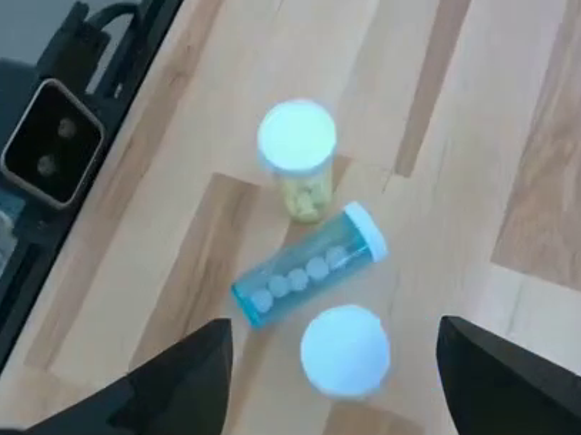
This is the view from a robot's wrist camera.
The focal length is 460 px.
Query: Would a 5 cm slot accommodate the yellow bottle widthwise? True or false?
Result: True
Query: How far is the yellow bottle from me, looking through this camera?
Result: 15.2 cm
